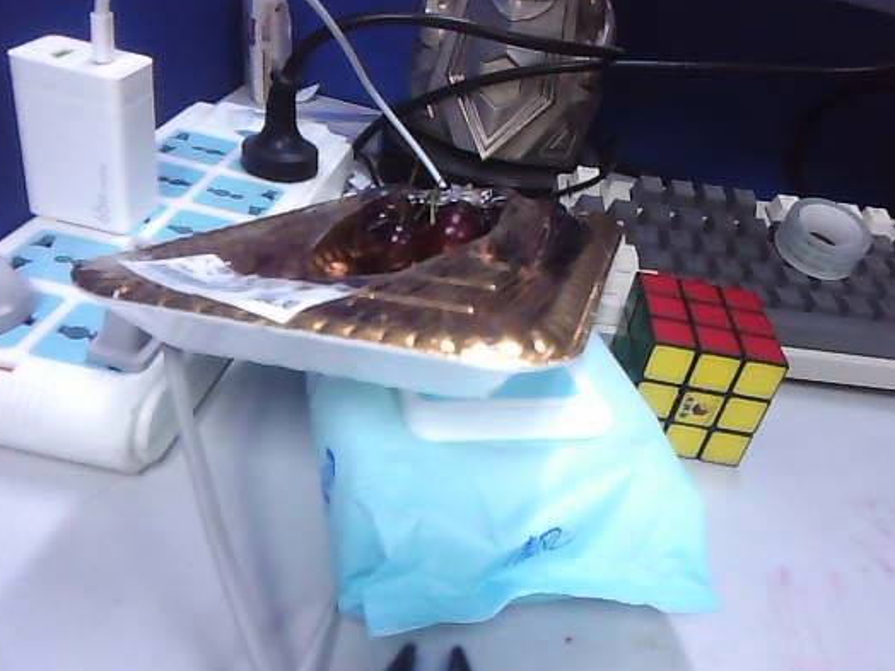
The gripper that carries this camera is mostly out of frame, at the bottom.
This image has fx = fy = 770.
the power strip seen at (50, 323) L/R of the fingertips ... Left
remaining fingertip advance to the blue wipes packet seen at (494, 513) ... 11cm
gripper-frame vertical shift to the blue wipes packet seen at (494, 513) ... 8cm down
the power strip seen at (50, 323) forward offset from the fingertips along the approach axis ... 18cm
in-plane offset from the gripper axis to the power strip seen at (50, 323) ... 16cm left, 5cm down
